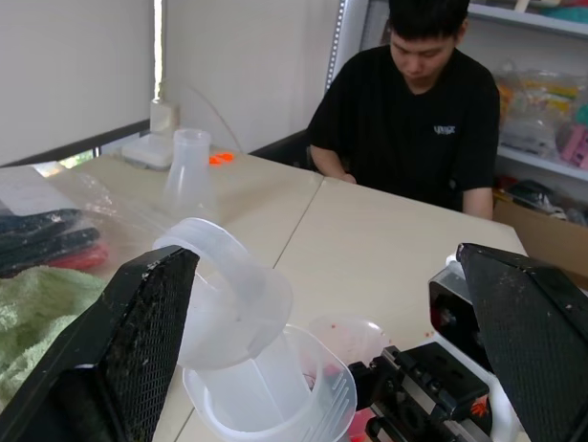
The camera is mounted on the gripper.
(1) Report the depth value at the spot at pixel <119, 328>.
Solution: 2.4 inches
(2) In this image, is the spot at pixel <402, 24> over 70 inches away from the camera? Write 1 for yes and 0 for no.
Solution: 0
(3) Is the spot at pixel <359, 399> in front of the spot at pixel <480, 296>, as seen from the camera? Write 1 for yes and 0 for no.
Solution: 0
